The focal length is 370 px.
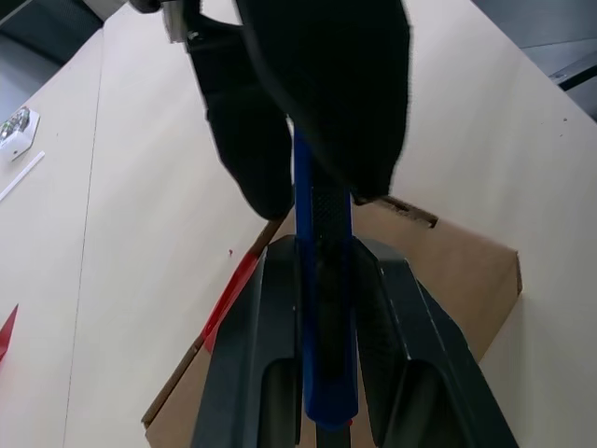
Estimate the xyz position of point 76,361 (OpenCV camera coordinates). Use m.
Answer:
(-0.200, 0.124, 0.332)

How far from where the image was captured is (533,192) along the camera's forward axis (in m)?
0.177

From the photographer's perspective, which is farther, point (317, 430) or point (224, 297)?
point (224, 297)

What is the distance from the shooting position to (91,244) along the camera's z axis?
40.9 centimetres

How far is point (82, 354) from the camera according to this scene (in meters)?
0.332

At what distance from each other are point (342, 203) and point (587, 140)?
15.5 cm

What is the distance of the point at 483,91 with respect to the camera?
0.716ft

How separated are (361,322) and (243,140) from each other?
0.277 ft

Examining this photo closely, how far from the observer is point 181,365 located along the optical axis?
0.580 ft

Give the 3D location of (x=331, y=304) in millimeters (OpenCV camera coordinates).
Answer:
(8, 19, 88)

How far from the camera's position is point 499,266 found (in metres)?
0.120

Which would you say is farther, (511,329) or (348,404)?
(511,329)

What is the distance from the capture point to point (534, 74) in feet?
0.674

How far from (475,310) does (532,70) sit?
16.4cm

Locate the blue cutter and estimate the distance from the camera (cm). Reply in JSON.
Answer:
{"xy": [324, 309], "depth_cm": 8.8}

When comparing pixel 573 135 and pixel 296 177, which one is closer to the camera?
pixel 296 177

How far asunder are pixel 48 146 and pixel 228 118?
673mm

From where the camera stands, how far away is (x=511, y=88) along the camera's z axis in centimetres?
20.9
